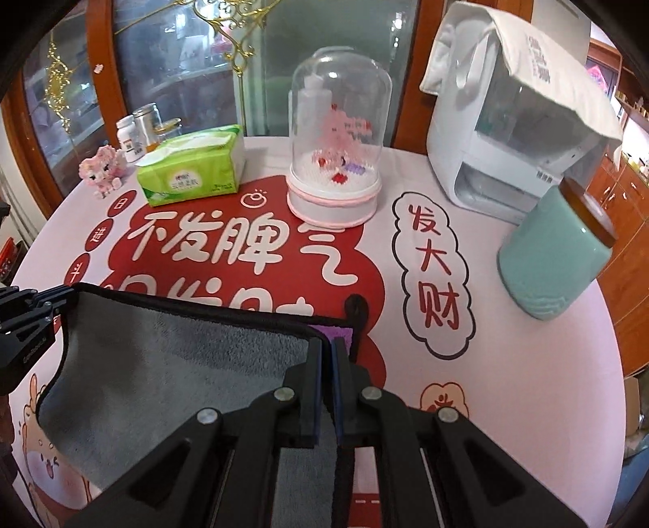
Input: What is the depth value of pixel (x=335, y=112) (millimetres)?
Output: ~189 mm
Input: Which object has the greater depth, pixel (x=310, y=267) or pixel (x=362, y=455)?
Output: pixel (x=310, y=267)
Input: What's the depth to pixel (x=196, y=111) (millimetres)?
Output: ~385 mm
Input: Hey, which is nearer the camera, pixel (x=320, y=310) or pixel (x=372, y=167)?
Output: pixel (x=320, y=310)
